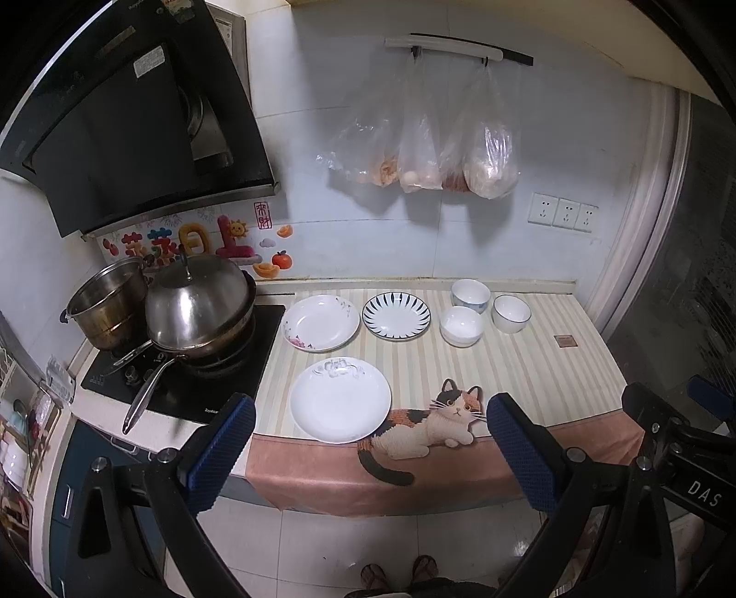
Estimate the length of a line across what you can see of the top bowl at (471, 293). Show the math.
Physical span ≈ 11.4 cm
Edge pixels: (451, 288), (489, 300)
Apparent span = √((489 − 451)² + (300 − 288)²) = 40 px
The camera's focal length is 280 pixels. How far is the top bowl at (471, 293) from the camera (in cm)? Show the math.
Depth = focal length × physical span ÷ apparent span = 280 × 11.4 ÷ 40 = 79.8 cm
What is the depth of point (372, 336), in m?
0.729
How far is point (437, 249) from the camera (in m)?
0.779
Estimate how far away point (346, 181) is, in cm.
64.9
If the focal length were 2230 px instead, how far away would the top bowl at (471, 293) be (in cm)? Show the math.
Depth = focal length × physical span ÷ apparent span = 2230 × 11.4 ÷ 40 = 635.5 cm
